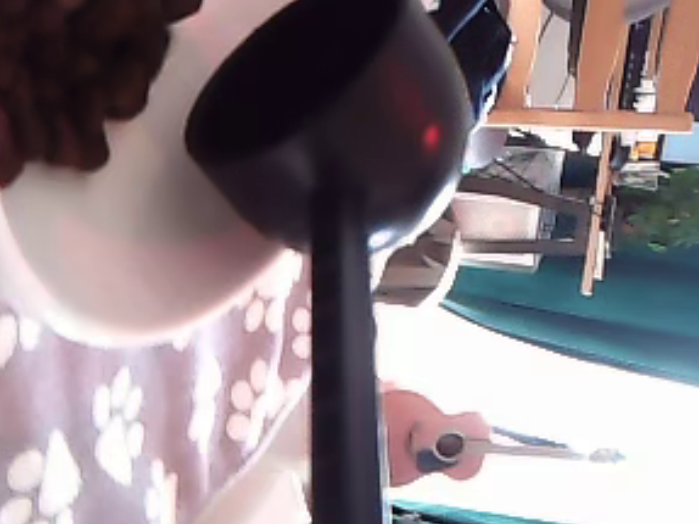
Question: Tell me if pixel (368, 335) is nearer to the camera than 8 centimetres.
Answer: No.

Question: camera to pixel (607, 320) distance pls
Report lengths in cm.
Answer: 365.8 centimetres.

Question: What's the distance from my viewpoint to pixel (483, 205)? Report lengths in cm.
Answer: 344.1 centimetres.

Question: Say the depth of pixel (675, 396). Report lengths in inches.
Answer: 149.2 inches.

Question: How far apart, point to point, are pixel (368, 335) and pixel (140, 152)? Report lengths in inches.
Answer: 2.6 inches.

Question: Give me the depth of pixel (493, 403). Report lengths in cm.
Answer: 405.7 centimetres.

